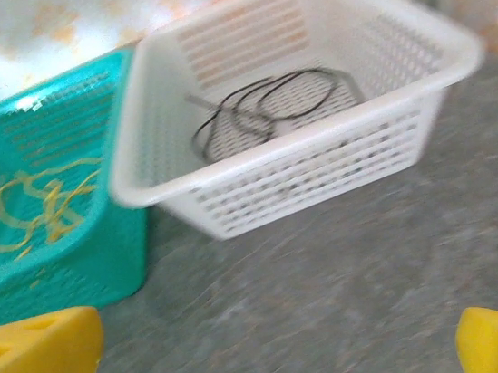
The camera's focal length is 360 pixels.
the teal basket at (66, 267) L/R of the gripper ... Left.
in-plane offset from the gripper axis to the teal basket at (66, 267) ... Left by 14.5cm and down by 7.9cm.
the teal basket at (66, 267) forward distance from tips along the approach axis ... 12.4cm.
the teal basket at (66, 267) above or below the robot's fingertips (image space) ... Above.
